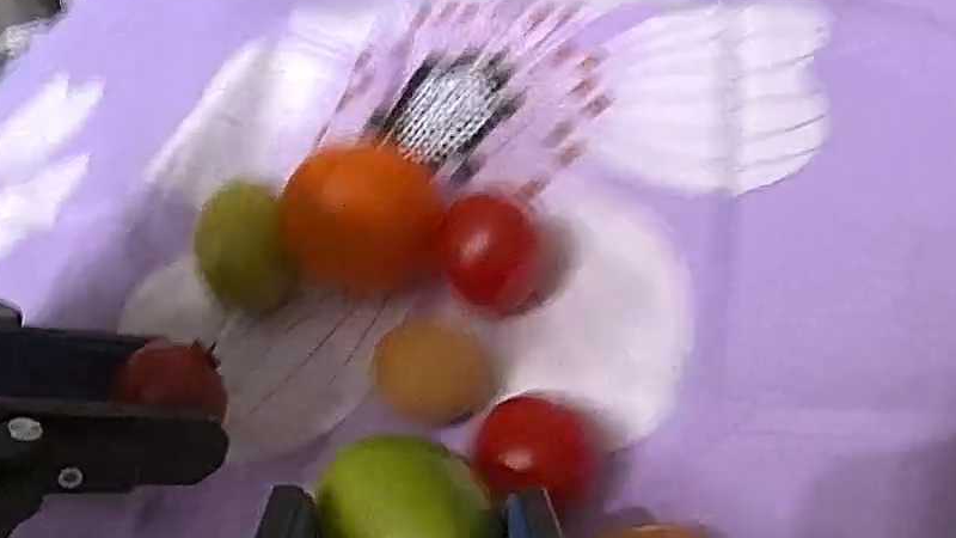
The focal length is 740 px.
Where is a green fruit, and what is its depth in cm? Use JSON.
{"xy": [409, 527], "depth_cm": 11.3}
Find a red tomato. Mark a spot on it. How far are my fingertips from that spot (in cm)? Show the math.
Where the fingertips would meet: at (423, 528), depth ≈ 12.9 cm
Red tomato: at (488, 242), depth ≈ 18.7 cm
Forward = object depth - fingertip depth = 18.7 - 12.9 = 5.8 cm
Right of the fingertips ≈ 1.7 cm
Down from the fingertips ≈ -5.8 cm
Straight-line distance = sqrt(forward^2 + right^2 + down^2) = sqrt(5.8^2 + 1.7^2 + (-5.8)^2) = 8.4 cm
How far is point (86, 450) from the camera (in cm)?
13.6
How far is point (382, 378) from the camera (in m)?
0.184
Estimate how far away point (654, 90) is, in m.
0.211
